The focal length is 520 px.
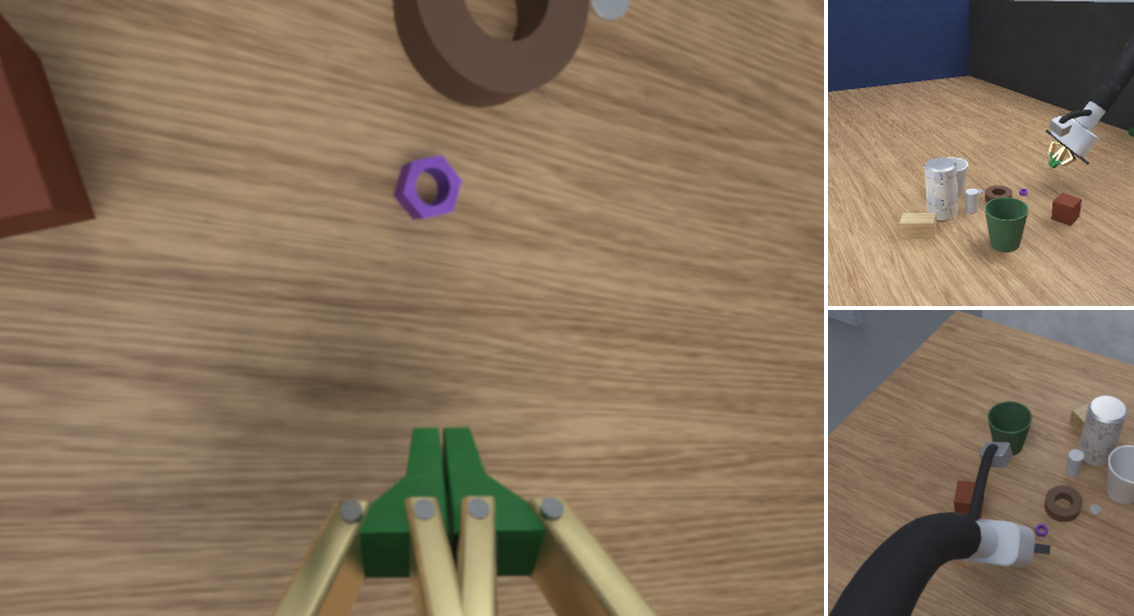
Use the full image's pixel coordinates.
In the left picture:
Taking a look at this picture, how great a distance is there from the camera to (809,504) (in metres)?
0.290

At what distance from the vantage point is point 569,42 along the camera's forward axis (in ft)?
0.590

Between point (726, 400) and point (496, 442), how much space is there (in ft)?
0.412

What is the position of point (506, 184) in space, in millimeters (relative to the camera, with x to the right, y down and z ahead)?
(36, -47, 199)

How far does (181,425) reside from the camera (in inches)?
6.50

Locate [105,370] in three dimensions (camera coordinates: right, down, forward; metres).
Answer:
(-0.094, 0.019, 0.155)

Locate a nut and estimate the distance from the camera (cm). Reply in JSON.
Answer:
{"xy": [442, 181], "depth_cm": 18.4}

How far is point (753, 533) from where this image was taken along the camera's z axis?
10.85 inches

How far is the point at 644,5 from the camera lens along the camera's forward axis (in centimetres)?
21.2

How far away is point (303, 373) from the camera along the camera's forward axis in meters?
0.178

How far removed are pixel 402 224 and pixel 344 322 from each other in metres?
0.041

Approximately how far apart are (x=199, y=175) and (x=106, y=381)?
0.229 feet

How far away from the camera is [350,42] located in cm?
17.2

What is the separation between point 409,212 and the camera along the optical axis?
0.600 feet
